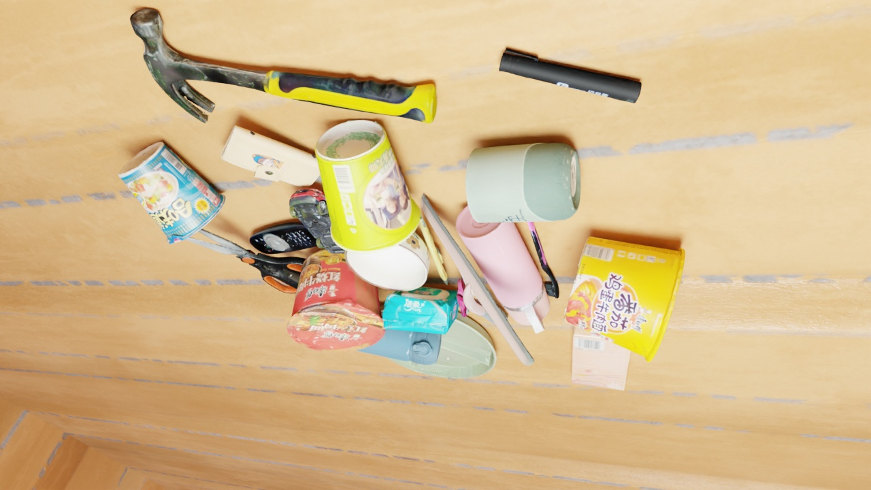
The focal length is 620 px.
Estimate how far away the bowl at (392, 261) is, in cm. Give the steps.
Endpoints: (346, 260), (430, 260)
True size: about 11.2 cm
Apparent size = 430 - 346 = 84 px
Depth = focal length * true size / apparent size = 620 * 11.2 / 84 = 82.7 cm
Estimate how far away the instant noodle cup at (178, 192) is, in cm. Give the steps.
Endpoints: (142, 150), (202, 229)
True size: about 13.2 cm
Apparent size = sqrt((202 - 142)^2 + (229 - 150)^2) = 99 px
Depth = focal length * true size / apparent size = 620 * 13.2 / 99 = 82.7 cm
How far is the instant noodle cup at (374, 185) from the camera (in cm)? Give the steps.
Endpoints: (354, 120), (379, 249)
True size: about 15.0 cm
Apparent size = sqrt((379 - 354)^2 + (249 - 120)^2) = 131 px
Depth = focal length * true size / apparent size = 620 * 15.0 / 131 = 71.0 cm
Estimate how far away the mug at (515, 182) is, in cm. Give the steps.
Endpoints: (465, 182), (580, 182)
True size: about 12.4 cm
Apparent size = 580 - 465 = 115 px
Depth = focal length * true size / apparent size = 620 * 12.4 / 115 = 66.9 cm
